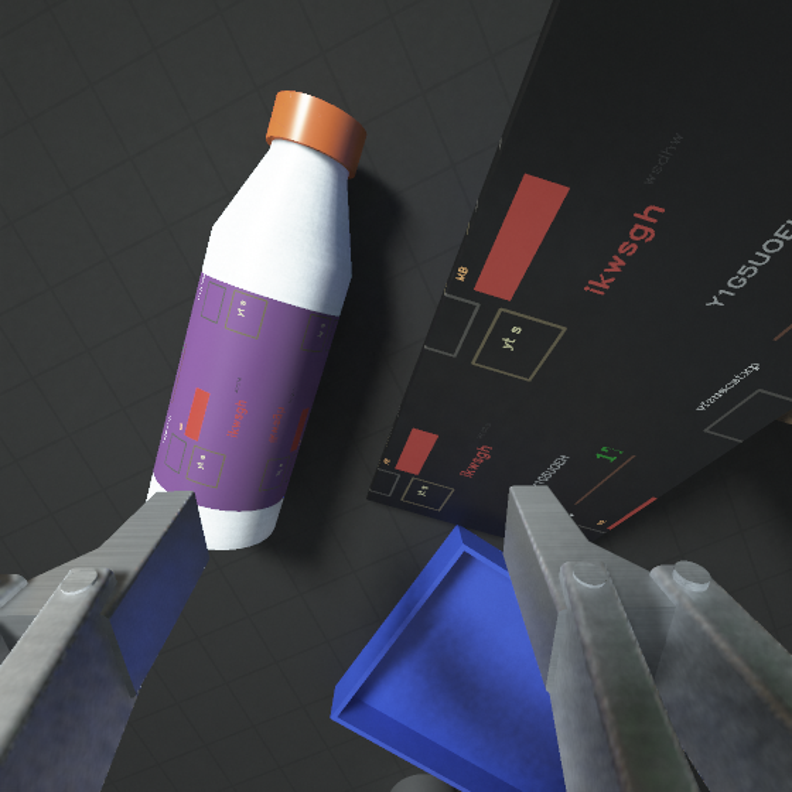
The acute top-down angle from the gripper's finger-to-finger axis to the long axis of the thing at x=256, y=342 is 70 degrees.
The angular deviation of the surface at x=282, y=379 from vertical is 52 degrees.
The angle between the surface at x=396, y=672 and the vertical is 90 degrees.
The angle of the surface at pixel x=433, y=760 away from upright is 1 degree.
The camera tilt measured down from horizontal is 79 degrees.
